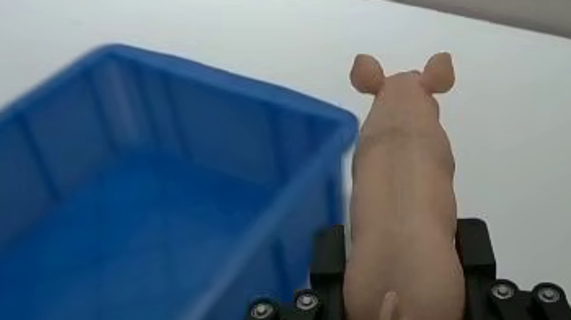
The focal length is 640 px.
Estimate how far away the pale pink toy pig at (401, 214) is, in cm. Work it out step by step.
Actual size ≈ 2.6 cm
Edges: (351, 214), (455, 214)
Size in pixels = 455 - 351 = 104 px
Distance from the camera = focal length · actual size / size in pixels = 640 · 2.6 / 104 = 16.0 cm
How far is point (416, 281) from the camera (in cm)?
14.9
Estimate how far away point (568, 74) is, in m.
0.475
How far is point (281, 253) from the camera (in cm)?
28.8
